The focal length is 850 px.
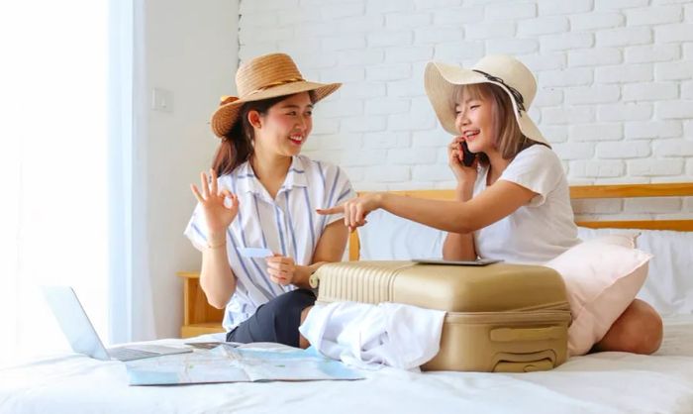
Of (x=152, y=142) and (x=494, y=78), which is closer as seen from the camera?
(x=494, y=78)

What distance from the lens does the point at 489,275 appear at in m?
1.40

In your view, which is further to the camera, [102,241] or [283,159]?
[102,241]

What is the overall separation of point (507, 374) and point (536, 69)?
2.00 metres

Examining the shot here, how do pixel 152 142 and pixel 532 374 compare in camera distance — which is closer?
pixel 532 374

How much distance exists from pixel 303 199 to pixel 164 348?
0.54 meters

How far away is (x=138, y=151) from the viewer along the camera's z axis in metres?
2.91

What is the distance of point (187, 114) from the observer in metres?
3.35

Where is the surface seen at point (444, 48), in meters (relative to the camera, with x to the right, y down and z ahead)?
(0.38, -0.62, 3.30)

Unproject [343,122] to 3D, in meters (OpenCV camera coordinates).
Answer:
(-0.01, -0.35, 3.47)

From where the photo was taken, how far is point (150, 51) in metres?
3.14

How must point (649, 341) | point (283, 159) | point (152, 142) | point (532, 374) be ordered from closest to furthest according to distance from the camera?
point (532, 374) → point (649, 341) → point (283, 159) → point (152, 142)

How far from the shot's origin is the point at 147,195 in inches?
118

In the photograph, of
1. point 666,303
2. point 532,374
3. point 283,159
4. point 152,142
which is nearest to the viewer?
point 532,374

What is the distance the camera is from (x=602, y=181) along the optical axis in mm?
3047

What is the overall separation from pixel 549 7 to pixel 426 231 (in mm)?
991

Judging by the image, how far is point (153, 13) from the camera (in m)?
3.16

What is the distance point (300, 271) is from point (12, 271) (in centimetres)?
110

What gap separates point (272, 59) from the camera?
207 centimetres

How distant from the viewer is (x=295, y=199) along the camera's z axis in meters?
2.03

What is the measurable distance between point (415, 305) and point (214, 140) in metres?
2.22

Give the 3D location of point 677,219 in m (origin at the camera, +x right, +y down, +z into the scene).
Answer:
(1.15, 0.04, 2.95)

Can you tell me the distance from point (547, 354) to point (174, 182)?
6.88ft
